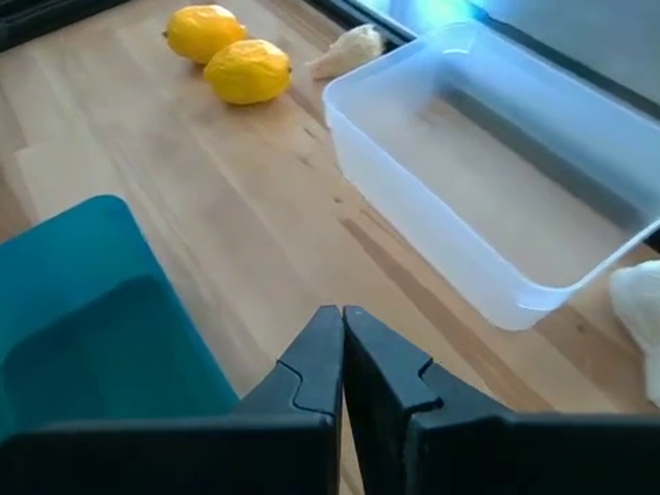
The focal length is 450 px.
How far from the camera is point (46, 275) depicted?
9.88 inches

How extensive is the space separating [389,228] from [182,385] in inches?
6.35

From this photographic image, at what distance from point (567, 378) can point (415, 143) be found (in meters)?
0.186

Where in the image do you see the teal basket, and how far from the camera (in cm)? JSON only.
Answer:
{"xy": [36, 344], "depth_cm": 26.4}

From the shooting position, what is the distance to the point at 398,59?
0.994 ft

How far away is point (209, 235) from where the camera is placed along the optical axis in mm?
305

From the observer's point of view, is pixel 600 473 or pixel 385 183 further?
pixel 385 183

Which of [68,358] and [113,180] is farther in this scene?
[113,180]

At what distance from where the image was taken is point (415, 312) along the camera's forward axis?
0.266 m

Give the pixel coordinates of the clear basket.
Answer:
(516, 165)

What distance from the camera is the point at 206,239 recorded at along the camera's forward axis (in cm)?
30.3

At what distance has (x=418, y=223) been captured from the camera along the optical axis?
0.860 feet

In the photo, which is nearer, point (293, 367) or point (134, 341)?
point (293, 367)

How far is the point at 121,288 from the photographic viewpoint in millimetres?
282

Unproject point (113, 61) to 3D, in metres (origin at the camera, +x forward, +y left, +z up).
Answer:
(0.431, 0.215, 0.185)

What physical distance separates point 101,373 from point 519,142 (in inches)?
12.36

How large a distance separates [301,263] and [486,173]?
14.4 centimetres

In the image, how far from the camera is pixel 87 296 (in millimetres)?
276

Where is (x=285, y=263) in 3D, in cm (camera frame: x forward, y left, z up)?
(29.0, 2.9, -1.0)
